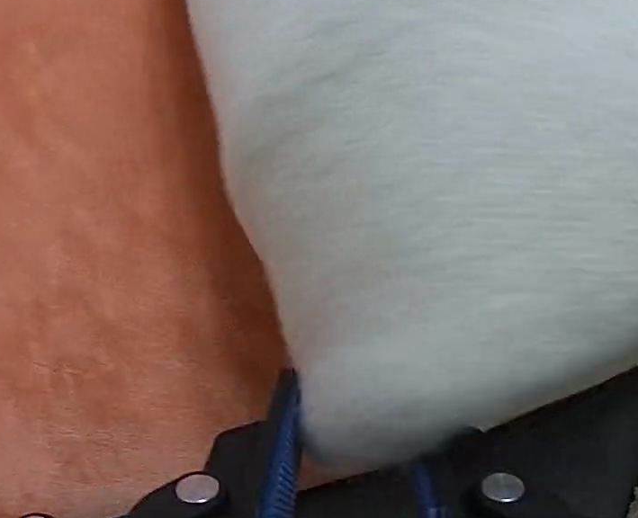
- Is the camera more than 0.2m away from the surface at (310, 282)?
- Nope
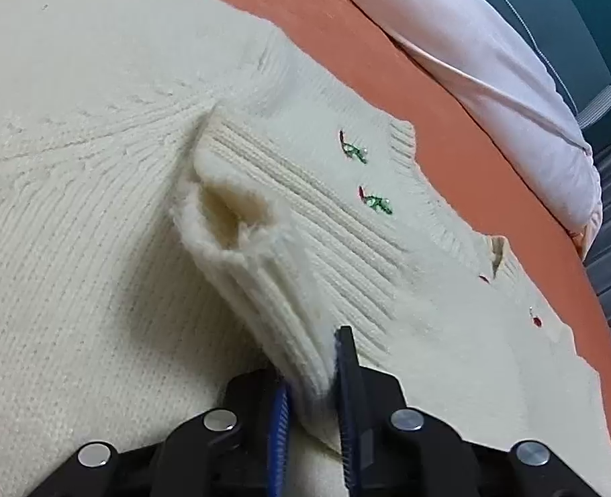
- Is the camera more than 0.05m away from the surface at (286, 320)?
- Yep
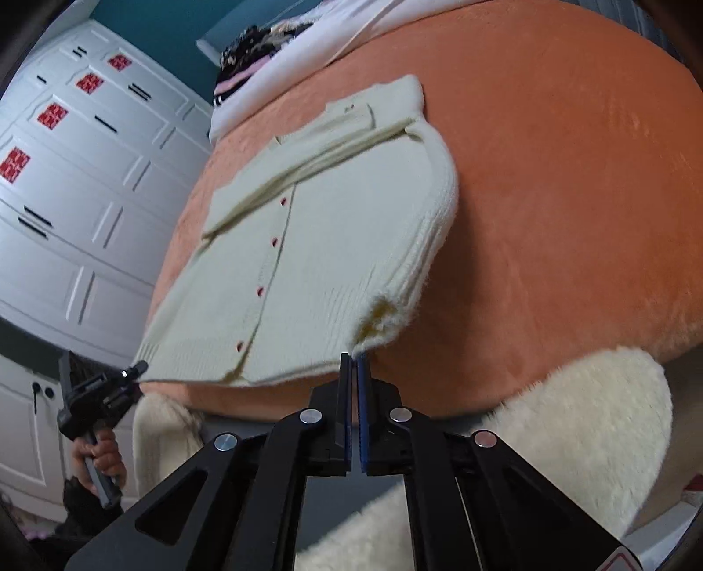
- Is the camera more than 0.4m away from the surface at (561, 167)?
- Nope
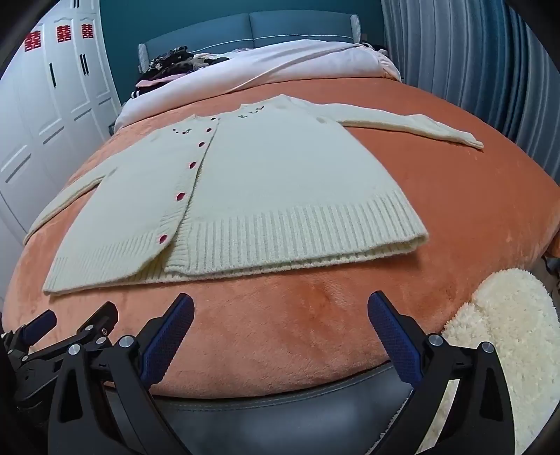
- Is the camera more than 0.14m away from the surface at (268, 165)?
- Yep
